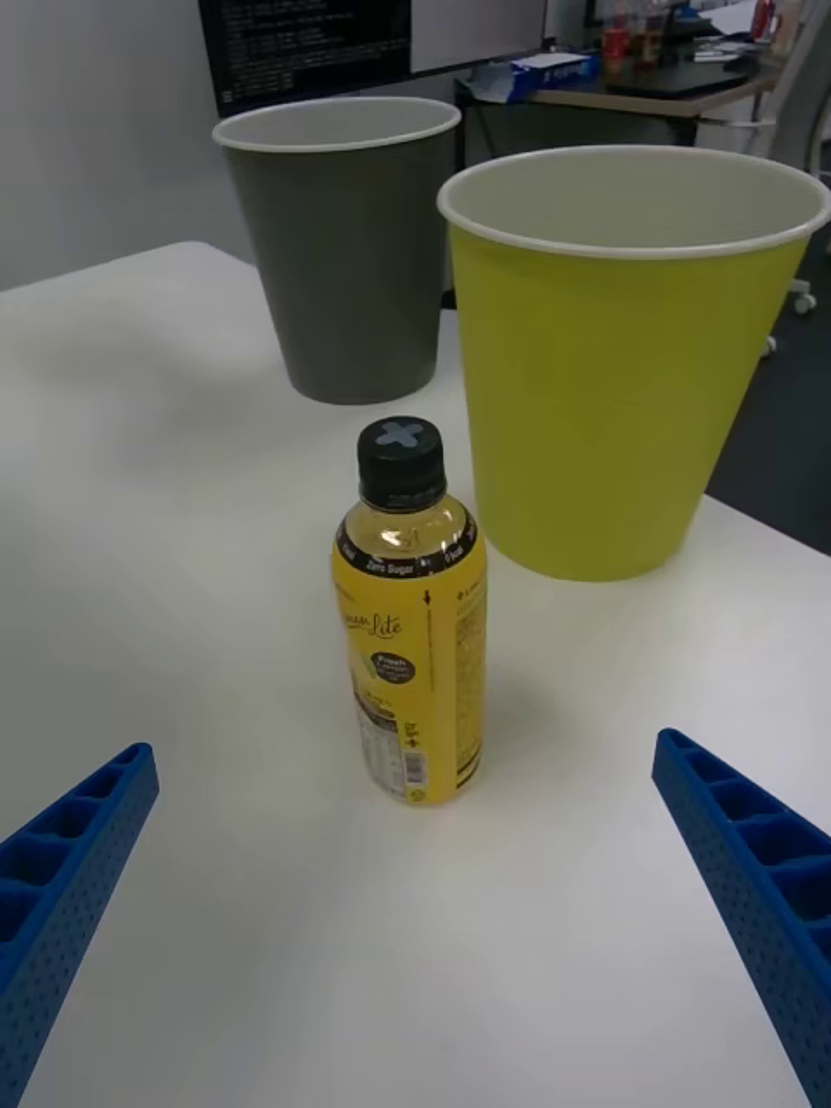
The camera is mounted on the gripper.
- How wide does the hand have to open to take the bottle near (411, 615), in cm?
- 5.9cm.
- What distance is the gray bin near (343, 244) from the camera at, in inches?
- 21.6in.
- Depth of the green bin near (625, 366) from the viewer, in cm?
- 34.5cm.
